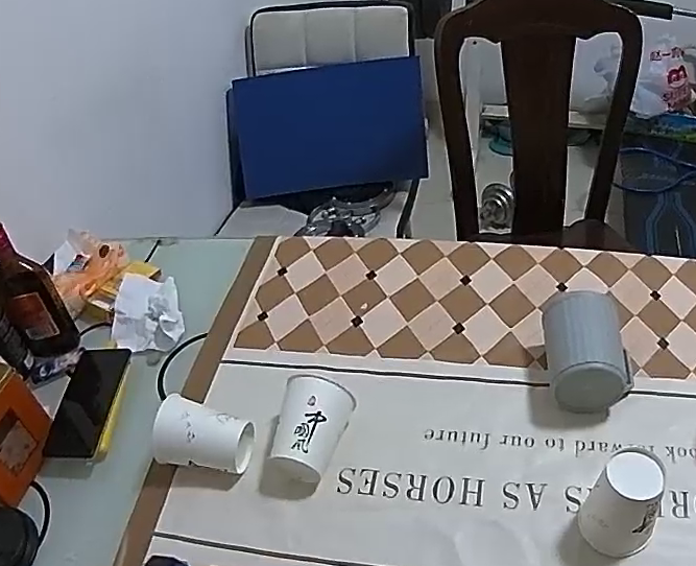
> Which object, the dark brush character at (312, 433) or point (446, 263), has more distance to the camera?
Point (446, 263).
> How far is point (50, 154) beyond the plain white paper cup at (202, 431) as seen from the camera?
About 26.7 centimetres.
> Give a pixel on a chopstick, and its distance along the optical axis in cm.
I can't tell, because I don't see any chopstick.
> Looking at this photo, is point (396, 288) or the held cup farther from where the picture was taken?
I don't see any held cup in this image.
